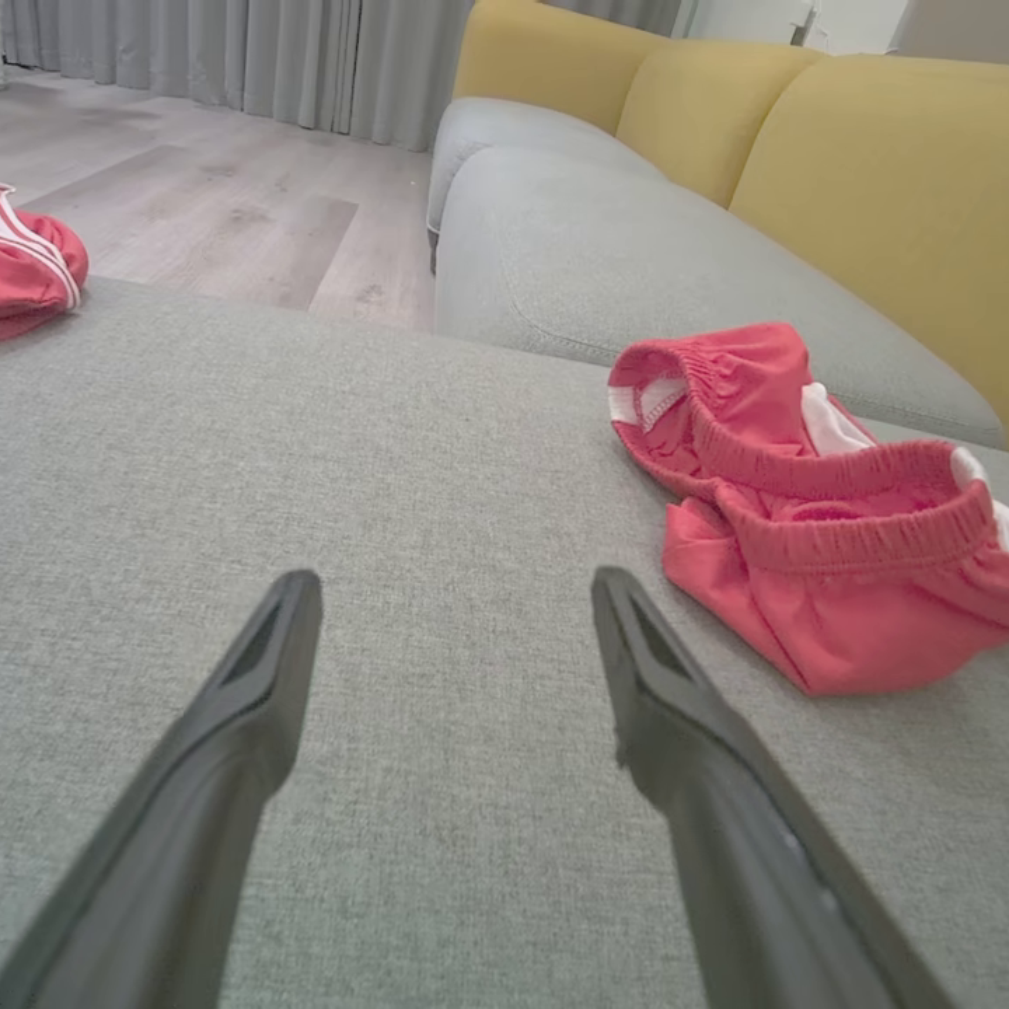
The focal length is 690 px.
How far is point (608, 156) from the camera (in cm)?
158.1
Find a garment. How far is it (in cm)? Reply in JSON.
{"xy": [859, 534], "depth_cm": 20.6}
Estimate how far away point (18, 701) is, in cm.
17.1
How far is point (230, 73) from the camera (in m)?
3.159
